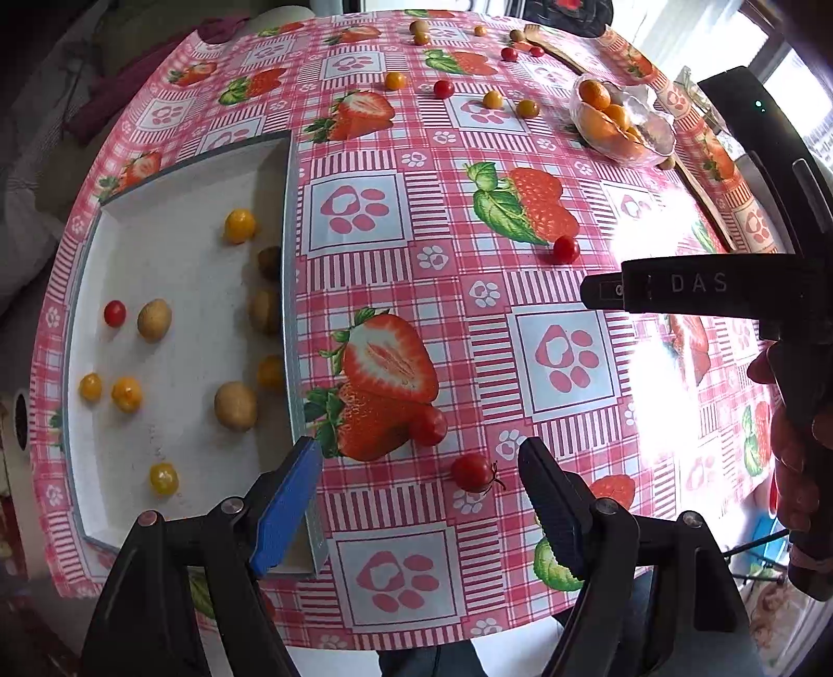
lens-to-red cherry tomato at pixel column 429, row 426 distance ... 161 millimeters
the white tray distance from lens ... 189 millimeters
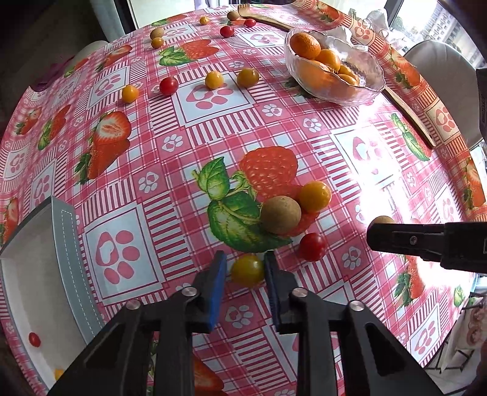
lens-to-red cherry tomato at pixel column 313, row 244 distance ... 117 millimeters
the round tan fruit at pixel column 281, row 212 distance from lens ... 115 millimeters
